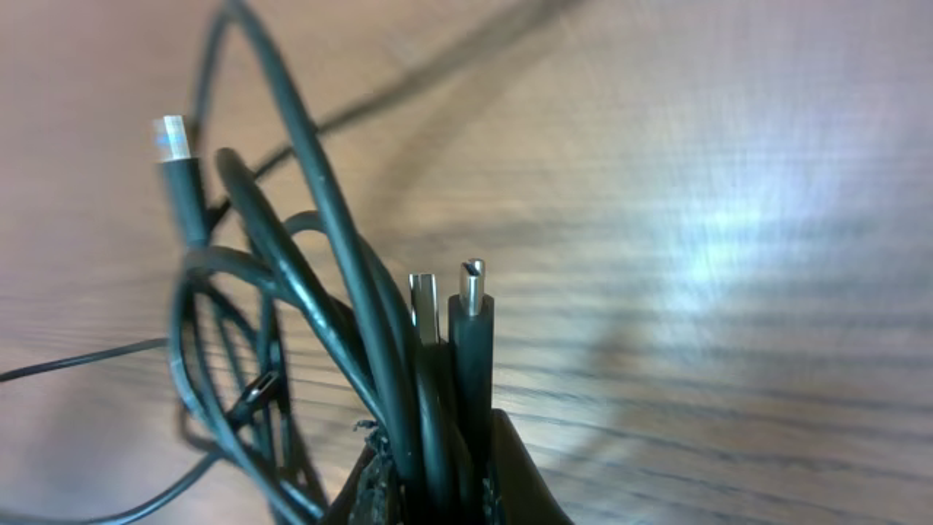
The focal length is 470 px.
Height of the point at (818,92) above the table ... 0.0 in
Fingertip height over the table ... 3.6 in
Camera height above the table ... 6.9 in
